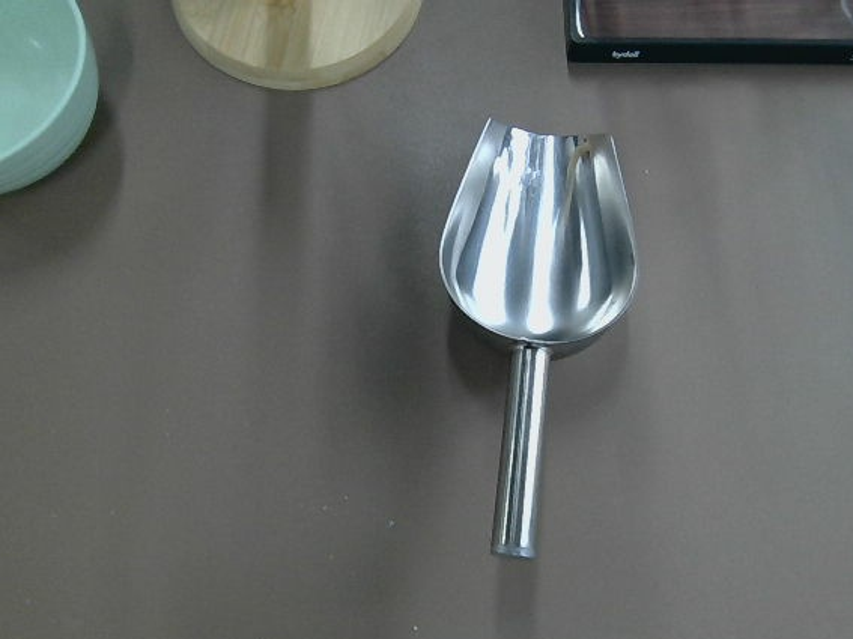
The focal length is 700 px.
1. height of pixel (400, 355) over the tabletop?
0.0 centimeters
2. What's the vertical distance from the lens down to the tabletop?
34.6 centimeters
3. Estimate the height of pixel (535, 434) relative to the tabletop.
4.8 centimeters
